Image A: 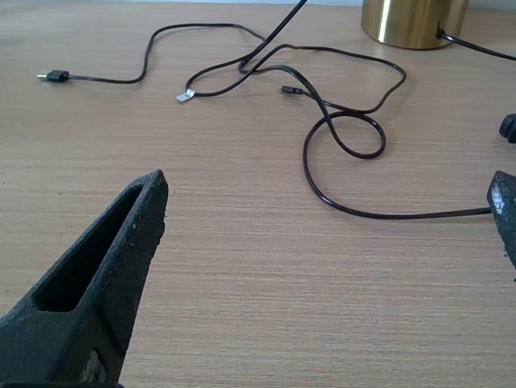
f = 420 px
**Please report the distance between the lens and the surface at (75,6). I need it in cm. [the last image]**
57.0 cm

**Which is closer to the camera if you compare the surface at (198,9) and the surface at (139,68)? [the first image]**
The surface at (139,68)

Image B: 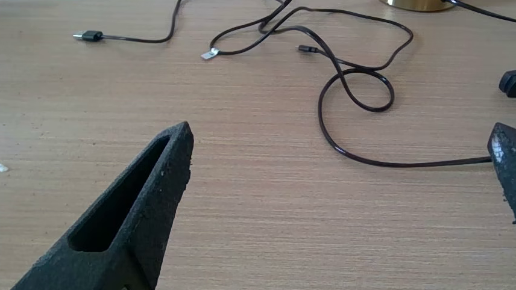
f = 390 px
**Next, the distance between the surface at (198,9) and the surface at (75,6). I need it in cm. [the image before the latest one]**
16.3 cm

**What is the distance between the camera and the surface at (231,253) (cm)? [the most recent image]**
26.2 cm

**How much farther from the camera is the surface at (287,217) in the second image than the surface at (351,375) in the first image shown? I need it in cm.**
4.9 cm

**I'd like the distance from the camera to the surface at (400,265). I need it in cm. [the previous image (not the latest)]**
27.3 cm

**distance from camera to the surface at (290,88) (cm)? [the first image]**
41.1 cm

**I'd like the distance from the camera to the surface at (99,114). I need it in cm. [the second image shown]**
37.4 cm

